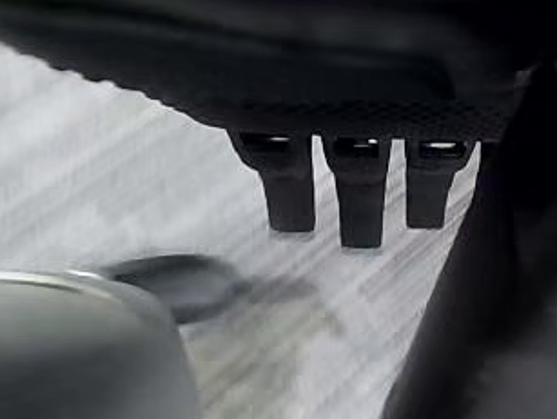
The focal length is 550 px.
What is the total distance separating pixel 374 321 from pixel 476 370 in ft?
1.934

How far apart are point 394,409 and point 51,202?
1.982 ft

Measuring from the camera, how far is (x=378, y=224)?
16.5 centimetres

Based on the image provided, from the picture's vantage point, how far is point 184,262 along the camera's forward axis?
0.620 meters

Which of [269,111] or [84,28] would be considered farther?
[269,111]

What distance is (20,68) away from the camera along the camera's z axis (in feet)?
2.115

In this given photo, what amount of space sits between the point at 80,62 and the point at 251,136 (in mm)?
48

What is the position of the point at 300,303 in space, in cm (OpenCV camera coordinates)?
(2.5, 10.6, 62.8)

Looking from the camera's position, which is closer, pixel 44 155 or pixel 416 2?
pixel 416 2

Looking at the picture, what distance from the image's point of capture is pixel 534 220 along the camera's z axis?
0.052m

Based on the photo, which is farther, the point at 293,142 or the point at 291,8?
the point at 293,142

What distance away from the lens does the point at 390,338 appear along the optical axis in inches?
24.70

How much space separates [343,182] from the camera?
0.146 m

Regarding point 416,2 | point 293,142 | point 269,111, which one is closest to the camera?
point 416,2

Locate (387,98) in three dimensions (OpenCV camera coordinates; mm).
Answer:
(14, -15, 73)

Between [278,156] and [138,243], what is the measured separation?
0.520 metres

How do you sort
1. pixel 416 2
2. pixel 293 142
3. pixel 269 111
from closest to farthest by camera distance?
pixel 416 2 < pixel 269 111 < pixel 293 142

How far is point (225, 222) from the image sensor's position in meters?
0.635

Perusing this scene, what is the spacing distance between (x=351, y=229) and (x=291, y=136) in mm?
68

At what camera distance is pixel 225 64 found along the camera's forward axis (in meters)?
0.068

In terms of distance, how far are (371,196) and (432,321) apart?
88 mm

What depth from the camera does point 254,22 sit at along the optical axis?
59 mm

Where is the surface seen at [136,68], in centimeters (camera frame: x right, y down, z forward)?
(-1.6, -1.7, 7.3)
